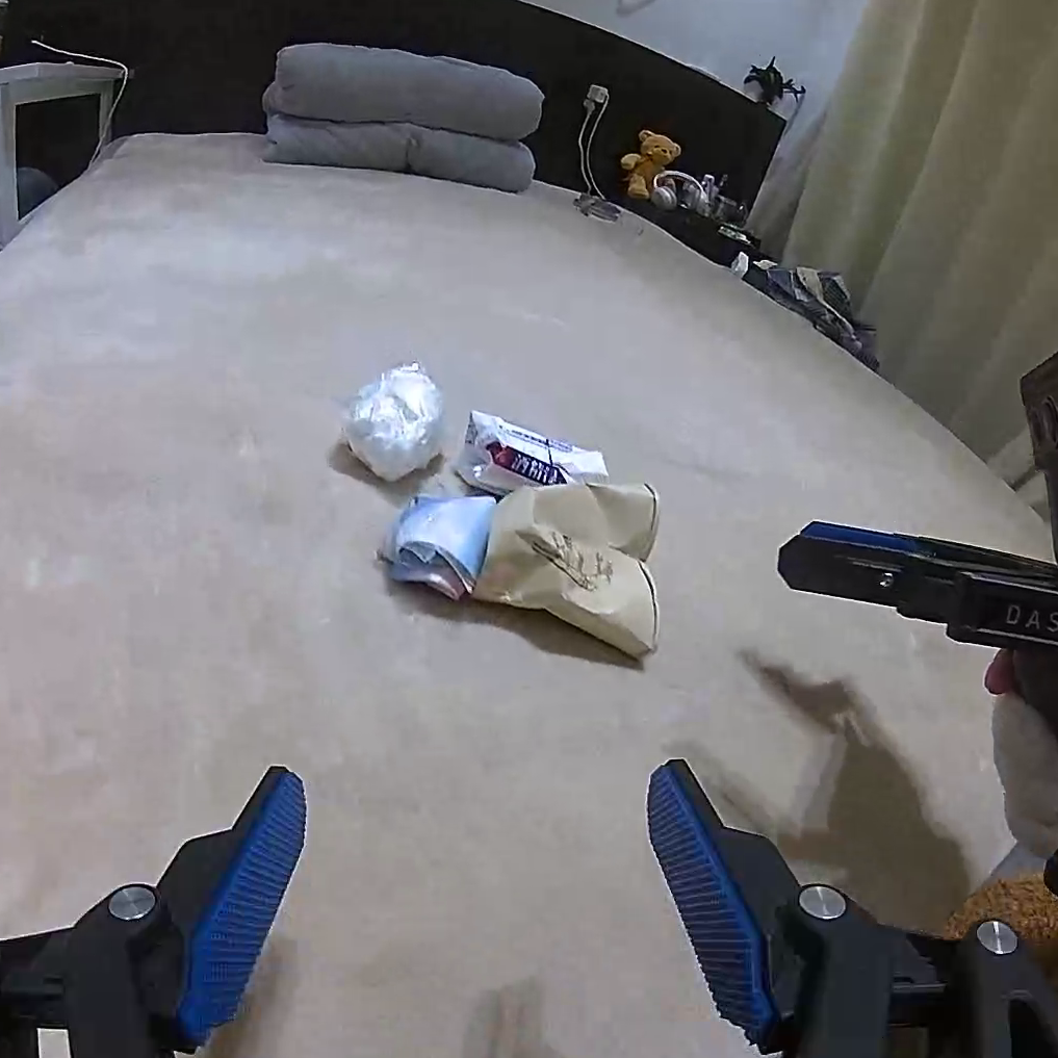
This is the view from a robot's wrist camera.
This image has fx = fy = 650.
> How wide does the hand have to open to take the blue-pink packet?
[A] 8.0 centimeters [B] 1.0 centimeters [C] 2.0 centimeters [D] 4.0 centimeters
D
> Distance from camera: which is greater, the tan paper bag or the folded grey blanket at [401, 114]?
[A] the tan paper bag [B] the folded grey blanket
B
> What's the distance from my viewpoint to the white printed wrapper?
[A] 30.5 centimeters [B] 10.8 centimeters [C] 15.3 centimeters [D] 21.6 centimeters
A
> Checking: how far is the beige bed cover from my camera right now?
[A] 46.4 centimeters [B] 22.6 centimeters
B
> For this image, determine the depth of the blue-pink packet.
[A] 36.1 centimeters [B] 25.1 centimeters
B
